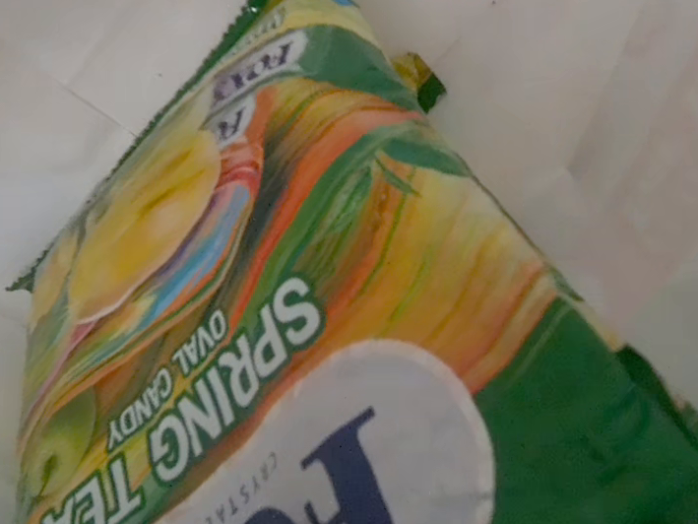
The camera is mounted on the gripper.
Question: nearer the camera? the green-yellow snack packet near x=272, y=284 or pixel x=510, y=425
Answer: Pixel x=510, y=425.

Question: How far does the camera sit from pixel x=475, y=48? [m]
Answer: 0.172 m.

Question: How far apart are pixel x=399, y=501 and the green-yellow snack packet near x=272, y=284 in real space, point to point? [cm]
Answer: 4.4 cm.

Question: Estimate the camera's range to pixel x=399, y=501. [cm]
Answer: 8.8 cm.

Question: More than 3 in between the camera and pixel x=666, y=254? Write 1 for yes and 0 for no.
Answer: 1

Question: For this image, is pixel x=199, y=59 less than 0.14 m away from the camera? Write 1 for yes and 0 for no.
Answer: 0

